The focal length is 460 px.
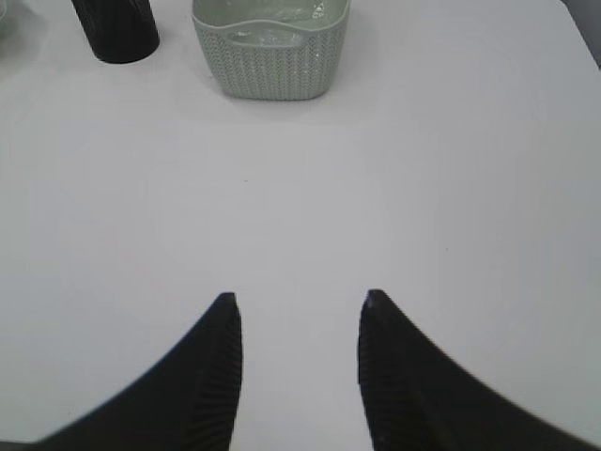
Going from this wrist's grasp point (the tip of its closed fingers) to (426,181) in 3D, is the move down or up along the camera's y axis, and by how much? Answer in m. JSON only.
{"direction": "up", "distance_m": 0.049}

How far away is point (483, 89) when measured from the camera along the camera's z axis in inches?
19.56

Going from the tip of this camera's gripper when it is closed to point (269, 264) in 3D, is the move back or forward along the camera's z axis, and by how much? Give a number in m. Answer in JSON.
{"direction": "forward", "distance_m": 0.255}

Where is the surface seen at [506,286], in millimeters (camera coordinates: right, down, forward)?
(159, 61, 362)

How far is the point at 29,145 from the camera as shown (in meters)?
0.460

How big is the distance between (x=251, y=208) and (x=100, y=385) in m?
0.178

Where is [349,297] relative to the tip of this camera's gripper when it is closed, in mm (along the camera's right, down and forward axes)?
(38, 44, 238)

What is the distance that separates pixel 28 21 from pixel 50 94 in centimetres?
16.4

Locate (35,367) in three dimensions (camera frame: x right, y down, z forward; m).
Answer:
(-0.190, 0.114, 0.330)

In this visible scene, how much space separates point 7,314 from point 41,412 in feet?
0.281

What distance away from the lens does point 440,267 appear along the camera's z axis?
14.68 inches

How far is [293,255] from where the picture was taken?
0.382m

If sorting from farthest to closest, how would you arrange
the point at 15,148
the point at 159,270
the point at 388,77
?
1. the point at 388,77
2. the point at 15,148
3. the point at 159,270

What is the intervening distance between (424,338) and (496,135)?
16.22 inches

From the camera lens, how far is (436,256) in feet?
1.243

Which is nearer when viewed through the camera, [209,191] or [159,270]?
[159,270]

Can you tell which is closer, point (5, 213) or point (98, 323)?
point (98, 323)

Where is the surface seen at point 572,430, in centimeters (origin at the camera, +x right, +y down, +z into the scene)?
(17.5, 14.5, 30.1)

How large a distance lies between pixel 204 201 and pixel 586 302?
0.320m

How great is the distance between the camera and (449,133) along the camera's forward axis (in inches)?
18.10

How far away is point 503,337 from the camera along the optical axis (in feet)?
1.109

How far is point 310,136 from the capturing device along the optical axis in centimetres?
46.2

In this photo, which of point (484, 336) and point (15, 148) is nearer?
point (484, 336)

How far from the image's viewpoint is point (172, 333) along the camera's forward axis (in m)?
0.344

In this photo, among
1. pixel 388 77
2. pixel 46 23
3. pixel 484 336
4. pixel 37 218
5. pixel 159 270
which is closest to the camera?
pixel 484 336

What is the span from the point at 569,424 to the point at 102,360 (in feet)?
1.052

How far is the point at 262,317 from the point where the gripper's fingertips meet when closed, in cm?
23.8
